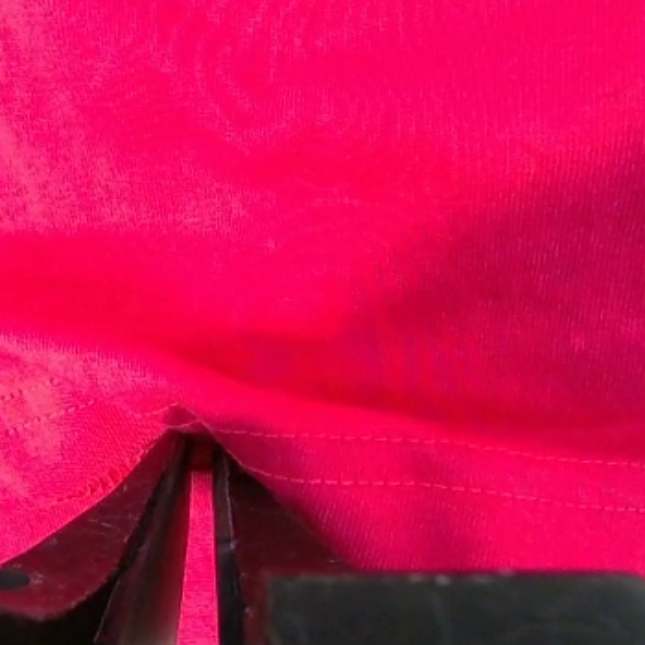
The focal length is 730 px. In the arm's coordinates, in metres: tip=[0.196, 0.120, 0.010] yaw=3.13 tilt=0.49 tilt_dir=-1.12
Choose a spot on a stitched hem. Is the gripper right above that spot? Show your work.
Stitched hem: at (454, 465)
Spot straight below the gripper: (201, 449)
Gap right in the picture ≈ 0.049 m
Gap up in the picture ≈ 0.009 m (measured in the arm's xy plane; from this camera angle, the point appears below the landing spot)
Picture right, in the arm's axes = (cos(yaw), sin(yaw)) = (cos(3.13), sin(3.13)) = (-1.000, 0.012)
Picture up, in the arm's axes = (-sin(yaw), cos(yaw)) = (-0.012, -1.000)
Move = gap right × picture right + gap up × picture up = 0.049 × (-1.000, 0.012) + 0.009 × (-0.012, -1.000) = (-0.049, -0.008) m
New position = tip + move = (0.196, 0.120) + (-0.049, -0.008) = (0.147, 0.112) m
Distance to move = √((-0.049)² + (-0.008)²) = 0.050 m
Lined up (within 0.02 m)? 0.050 ≥ 0.02, so no
